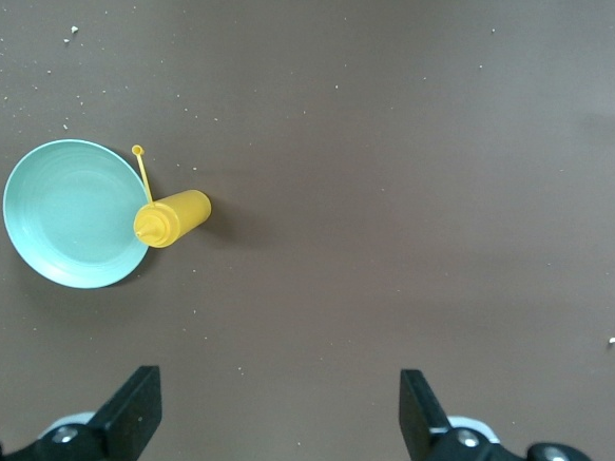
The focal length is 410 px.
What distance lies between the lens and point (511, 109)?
524 millimetres

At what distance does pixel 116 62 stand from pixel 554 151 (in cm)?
58.3

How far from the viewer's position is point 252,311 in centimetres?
58.0

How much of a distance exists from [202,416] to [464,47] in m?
0.632

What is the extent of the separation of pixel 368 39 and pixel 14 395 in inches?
28.28

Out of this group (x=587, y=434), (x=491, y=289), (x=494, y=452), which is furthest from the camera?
(x=587, y=434)

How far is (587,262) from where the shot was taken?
56.1 centimetres

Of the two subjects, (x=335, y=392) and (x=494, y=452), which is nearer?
(x=494, y=452)

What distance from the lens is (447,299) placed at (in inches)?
22.56

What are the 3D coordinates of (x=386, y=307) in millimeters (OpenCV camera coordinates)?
(112, 109, 576)

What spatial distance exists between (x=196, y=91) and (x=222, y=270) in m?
0.241

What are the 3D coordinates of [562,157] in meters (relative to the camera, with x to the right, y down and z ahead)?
(0.339, -0.097, 0.535)

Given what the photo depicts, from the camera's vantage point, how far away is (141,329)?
0.588 m

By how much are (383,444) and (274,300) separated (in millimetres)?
282

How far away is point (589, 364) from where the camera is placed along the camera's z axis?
0.589m

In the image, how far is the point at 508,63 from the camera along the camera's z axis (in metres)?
0.515

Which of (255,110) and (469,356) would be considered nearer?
(255,110)

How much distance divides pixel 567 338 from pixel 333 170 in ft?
1.362

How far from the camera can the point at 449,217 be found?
0.552 meters

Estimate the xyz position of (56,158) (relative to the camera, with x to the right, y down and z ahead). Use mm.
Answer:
(-328, -94, 532)

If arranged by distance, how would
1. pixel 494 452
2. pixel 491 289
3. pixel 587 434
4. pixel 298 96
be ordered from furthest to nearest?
pixel 587 434
pixel 491 289
pixel 298 96
pixel 494 452

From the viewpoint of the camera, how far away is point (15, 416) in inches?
24.30

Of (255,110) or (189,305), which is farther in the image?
(189,305)
